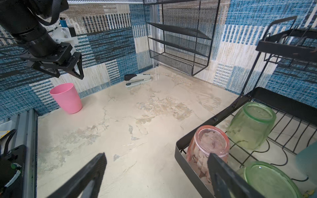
Hey, is the hand aimed at the peach cup @ (208,145) to within about 2 inches?

nope

Given the gripper's current pointing direction, how far ahead of the fingertips is the peach cup @ (208,145)? Use inches. Round it. Answer in a sentence.

That'd be 4 inches.

How far ahead of the fingertips is the green cup @ (251,125), measured along the gripper's pointing direction? Use inches. Round it. Tell me briefly.

About 6 inches, forward only.

What left-right shift would put the TCP in line with the green cup @ (251,125)? Use inches. Round it. Tell me briefly.

Roughly 9 inches right for the green cup @ (251,125).

